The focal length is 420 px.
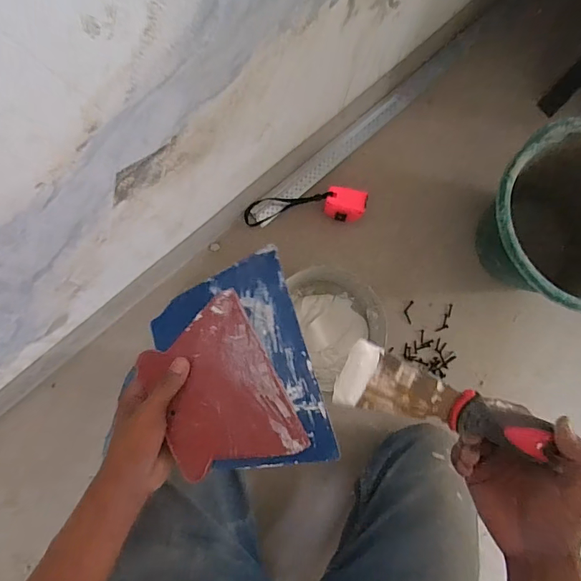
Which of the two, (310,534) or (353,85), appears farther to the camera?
(310,534)

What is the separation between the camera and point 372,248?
0.76 meters

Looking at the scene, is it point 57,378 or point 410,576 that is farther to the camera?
point 57,378

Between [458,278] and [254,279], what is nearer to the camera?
[254,279]

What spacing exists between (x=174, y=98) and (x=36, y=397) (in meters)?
0.55

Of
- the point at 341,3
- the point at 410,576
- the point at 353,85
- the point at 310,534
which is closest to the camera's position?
the point at 341,3

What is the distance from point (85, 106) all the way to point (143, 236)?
23.9cm

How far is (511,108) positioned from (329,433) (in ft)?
2.17

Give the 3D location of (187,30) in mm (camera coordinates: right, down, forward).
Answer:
(-68, -170, 283)

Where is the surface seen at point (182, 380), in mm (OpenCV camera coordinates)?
(-107, 89, 409)

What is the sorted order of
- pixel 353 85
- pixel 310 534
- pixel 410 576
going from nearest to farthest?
pixel 410 576 → pixel 353 85 → pixel 310 534

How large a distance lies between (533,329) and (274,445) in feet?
1.90

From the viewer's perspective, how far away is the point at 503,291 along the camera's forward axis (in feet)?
2.41

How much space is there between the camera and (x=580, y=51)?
25.76 inches

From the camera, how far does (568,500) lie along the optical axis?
0.31 m

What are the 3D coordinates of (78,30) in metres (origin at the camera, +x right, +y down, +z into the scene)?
(-0.110, -0.134, 0.223)

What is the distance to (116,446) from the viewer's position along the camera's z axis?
14.80 inches

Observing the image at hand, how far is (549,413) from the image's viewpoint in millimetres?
747

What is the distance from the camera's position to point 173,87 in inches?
12.51

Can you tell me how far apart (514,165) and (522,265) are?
13.9 centimetres

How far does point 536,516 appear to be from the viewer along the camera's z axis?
0.33 m

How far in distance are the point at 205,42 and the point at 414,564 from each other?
0.56 metres

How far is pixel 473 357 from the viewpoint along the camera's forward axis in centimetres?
72.6
